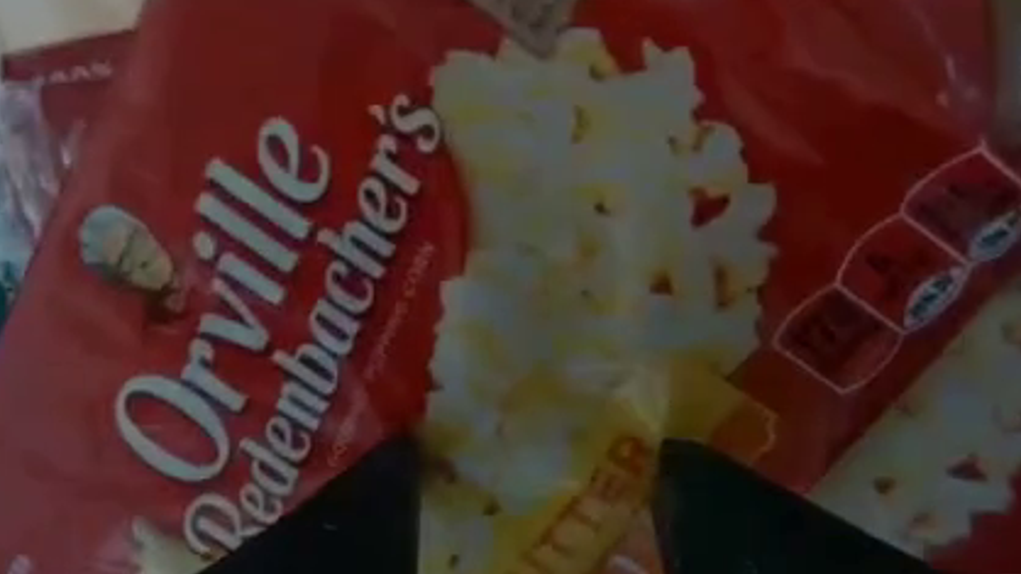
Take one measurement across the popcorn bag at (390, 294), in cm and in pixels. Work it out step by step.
Actual span ≈ 10.6 cm
Opposite edges: (79, 156), (816, 483)
Span in the image = √((816 − 79)² + (483 − 156)²) = 806 px
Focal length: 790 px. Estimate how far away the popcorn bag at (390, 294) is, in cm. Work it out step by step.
Distance from the camera = focal length × actual span / span in the image = 790 × 10.6 / 806 = 10.4 cm
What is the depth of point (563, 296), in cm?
10.0
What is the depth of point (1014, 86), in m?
0.091
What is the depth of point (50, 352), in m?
0.110
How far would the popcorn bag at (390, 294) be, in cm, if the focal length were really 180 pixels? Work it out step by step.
Distance from the camera = focal length × actual span / span in the image = 180 × 10.6 / 806 = 2.4 cm
